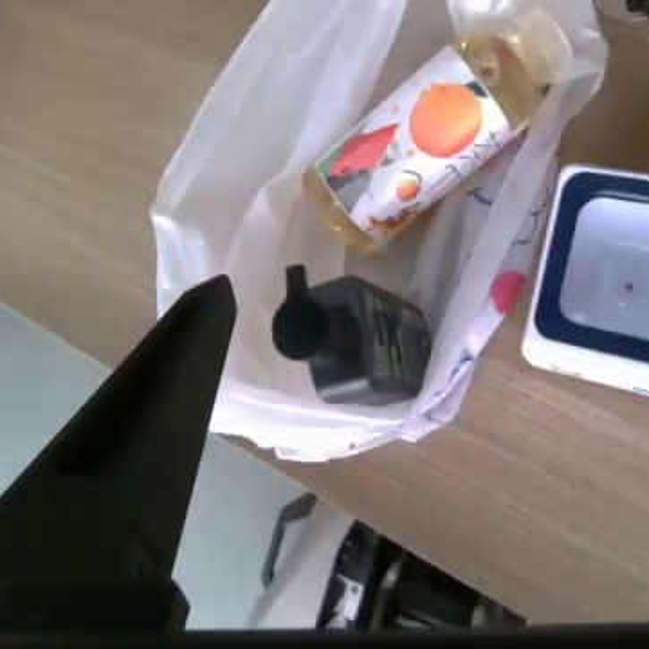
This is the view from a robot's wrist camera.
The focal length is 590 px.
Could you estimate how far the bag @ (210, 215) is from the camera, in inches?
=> 15.0 in.
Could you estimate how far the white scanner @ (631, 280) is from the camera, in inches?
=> 11.5 in.
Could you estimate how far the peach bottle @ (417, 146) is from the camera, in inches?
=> 13.4 in.
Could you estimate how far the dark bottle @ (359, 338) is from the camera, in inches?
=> 11.4 in.
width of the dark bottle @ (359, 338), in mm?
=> 64 mm.
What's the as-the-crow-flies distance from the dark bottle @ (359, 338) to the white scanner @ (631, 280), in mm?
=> 138 mm.
